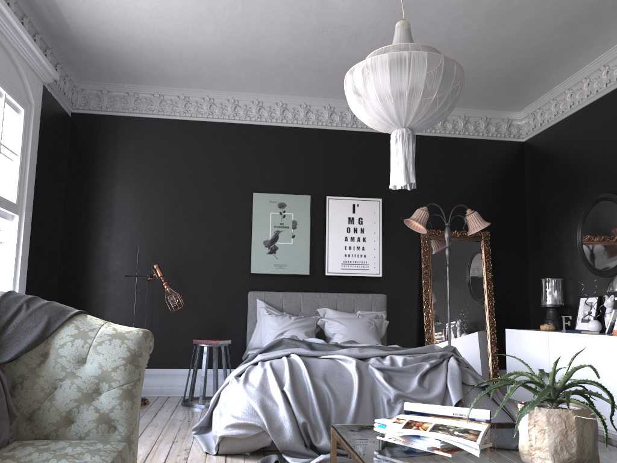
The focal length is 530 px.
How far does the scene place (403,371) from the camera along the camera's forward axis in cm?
428

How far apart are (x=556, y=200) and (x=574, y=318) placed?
1.51 metres

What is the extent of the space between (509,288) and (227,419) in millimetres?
4834

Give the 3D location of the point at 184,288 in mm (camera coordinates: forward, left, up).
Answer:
(6740, 1570, -584)

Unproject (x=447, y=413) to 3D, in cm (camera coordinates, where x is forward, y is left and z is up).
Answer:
(199, -52, -64)

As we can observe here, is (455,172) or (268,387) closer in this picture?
(268,387)

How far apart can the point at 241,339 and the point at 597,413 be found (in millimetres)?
5464

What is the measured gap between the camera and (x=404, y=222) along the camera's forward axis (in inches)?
262

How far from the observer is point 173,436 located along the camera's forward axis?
4.49m

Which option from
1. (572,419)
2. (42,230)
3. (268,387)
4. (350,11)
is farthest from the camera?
(42,230)

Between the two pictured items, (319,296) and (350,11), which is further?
(319,296)

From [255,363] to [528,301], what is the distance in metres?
4.52

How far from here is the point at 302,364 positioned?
13.9ft

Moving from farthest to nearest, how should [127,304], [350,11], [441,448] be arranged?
[127,304], [350,11], [441,448]

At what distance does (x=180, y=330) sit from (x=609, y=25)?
5771mm

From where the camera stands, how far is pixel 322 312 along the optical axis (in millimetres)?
6702

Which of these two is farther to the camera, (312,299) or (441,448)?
(312,299)

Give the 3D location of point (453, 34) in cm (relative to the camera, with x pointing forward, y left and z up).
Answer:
(549, -149, 214)

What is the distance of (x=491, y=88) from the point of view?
6788 millimetres

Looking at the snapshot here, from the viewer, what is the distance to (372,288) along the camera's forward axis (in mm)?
7079

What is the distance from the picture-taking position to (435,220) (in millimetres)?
7320

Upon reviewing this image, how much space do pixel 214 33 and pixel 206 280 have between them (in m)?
2.94

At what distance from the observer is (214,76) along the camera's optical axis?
21.6 ft
